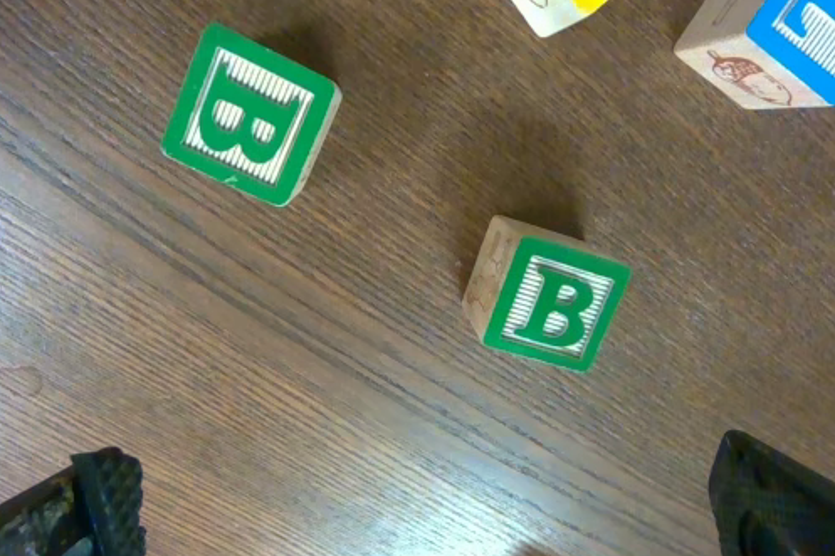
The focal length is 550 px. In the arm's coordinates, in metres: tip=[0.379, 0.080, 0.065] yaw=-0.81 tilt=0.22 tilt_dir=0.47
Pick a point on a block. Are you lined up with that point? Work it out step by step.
Block: at (257, 103)
Going straight down, the gripper lands at: (392, 335)
Gap right in the picture ≈ -0.031 m
Gap up in the picture ≈ 0.064 m
Picture right, in the arm's axes = (cos(yaw), sin(yaw)) = (cos(-0.81), sin(-0.81)) = (0.689, -0.724)
Picture up, in the arm's axes = (-sin(yaw), cos(yaw)) = (0.724, 0.689)
Move = gap right × picture right + gap up × picture up = -0.031 × (0.689, -0.724) + 0.064 × (0.724, 0.689) = (0.025, 0.067) m
Goal = tip + move = (0.379, 0.080) + (0.025, 0.067) = (0.404, 0.147) m
Length of the move = √(0.025² + 0.067²) = 0.072 m
Lined up (within 0.02 m)? 0.072 ≥ 0.02, so no
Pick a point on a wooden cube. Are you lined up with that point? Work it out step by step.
Wooden cube: at (555, 4)
Going straight down, the gripper lands at: (392, 335)
Gap right in the picture ≈ 0.037 m
Gap up in the picture ≈ 0.088 m
Picture right, in the arm's axes = (cos(yaw), sin(yaw)) = (cos(-0.81), sin(-0.81)) = (0.689, -0.724)
Picture up, in the arm's axes = (-sin(yaw), cos(yaw)) = (0.724, 0.689)
Move = gap right × picture right + gap up × picture up = 0.037 × (0.689, -0.724) + 0.088 × (0.724, 0.689) = (0.089, 0.034) m
Goal = tip + move = (0.379, 0.080) + (0.089, 0.034) = (0.468, 0.114) m
Length of the move = √(0.089² + 0.034²) = 0.095 m
Lined up (within 0.02 m)? 0.095 ≥ 0.02, so no
